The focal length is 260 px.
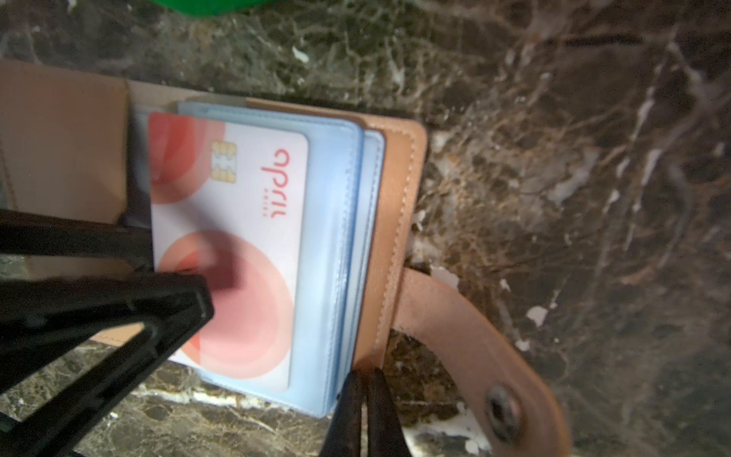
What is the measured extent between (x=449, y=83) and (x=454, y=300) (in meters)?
0.060

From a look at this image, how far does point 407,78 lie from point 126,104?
0.331 feet

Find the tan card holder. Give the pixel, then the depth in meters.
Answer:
[395,237], 0.080 meters

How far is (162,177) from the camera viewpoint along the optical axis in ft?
0.277

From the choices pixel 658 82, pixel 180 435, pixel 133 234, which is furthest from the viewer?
pixel 180 435

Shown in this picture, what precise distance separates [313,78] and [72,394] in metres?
0.100

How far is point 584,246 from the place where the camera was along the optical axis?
0.074 meters

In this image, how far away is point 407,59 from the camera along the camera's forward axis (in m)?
0.074

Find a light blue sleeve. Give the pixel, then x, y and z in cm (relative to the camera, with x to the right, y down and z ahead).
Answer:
(335, 237), at (-0.8, 0.1, 7.6)

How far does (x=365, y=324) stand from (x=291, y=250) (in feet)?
0.112

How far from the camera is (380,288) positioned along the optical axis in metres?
0.084

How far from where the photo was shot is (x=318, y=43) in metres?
0.078

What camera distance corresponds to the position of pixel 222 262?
3.38 inches

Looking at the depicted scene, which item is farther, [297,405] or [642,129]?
[297,405]

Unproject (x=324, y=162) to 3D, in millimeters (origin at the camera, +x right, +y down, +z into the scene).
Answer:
(-11, -19, 72)

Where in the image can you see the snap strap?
(474, 347)

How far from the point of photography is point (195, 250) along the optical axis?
0.087 metres

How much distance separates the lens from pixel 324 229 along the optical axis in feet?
0.249

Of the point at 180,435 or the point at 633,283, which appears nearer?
the point at 633,283

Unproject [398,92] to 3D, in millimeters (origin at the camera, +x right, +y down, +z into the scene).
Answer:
(11, -40, 76)
